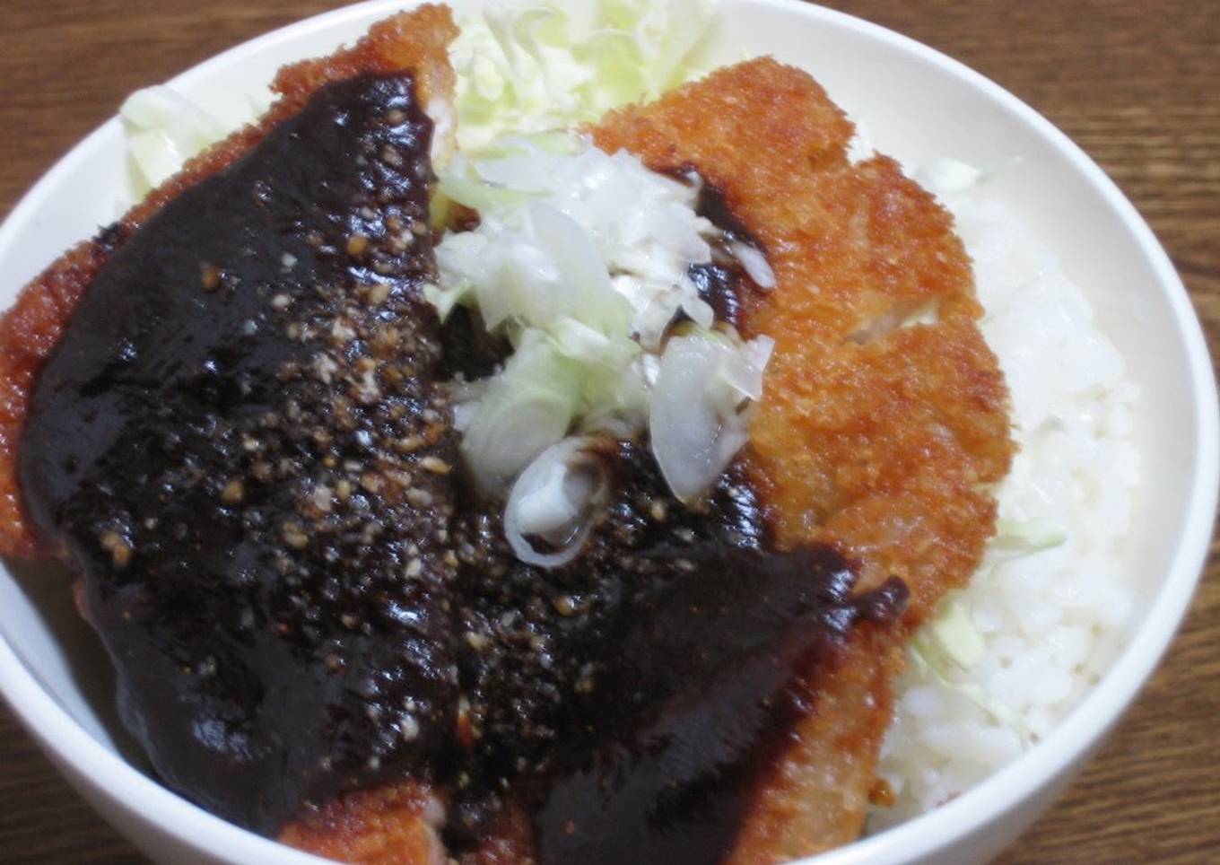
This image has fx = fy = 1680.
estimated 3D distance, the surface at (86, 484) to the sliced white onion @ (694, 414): 2.9 inches.
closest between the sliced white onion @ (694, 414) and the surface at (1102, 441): The sliced white onion @ (694, 414).
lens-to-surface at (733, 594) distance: 7.9 inches.
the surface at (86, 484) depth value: 8.0 inches.
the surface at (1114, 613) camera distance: 8.9 inches.
